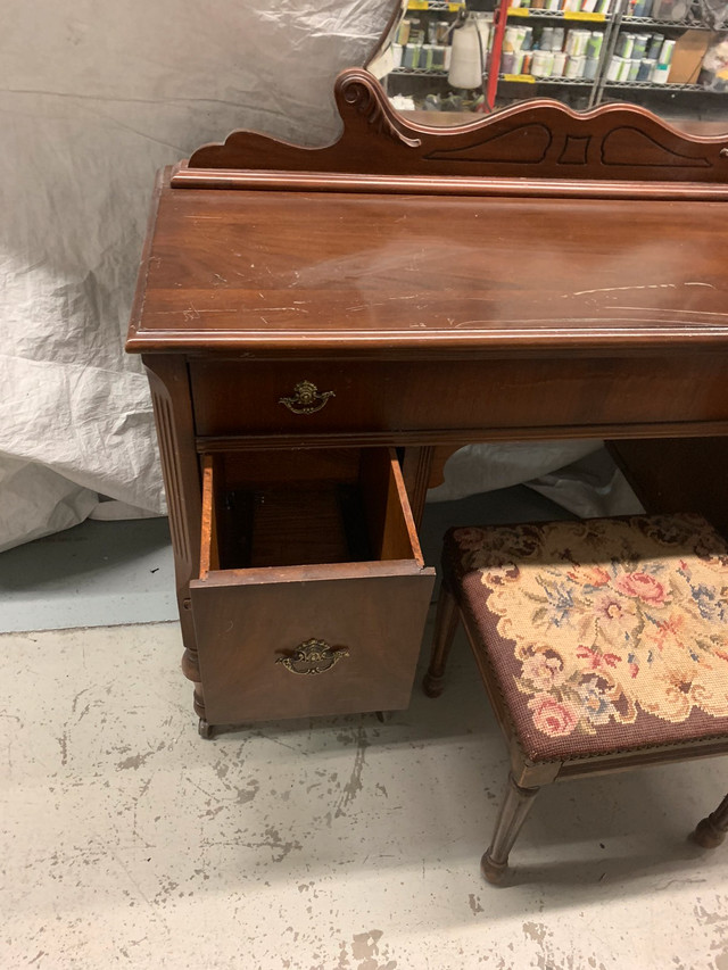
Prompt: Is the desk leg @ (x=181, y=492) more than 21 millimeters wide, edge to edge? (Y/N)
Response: Y

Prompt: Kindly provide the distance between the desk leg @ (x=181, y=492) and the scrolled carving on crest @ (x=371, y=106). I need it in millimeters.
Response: roughly 728 millimeters

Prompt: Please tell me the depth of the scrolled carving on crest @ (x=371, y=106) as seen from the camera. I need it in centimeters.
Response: roughly 156.5 centimeters

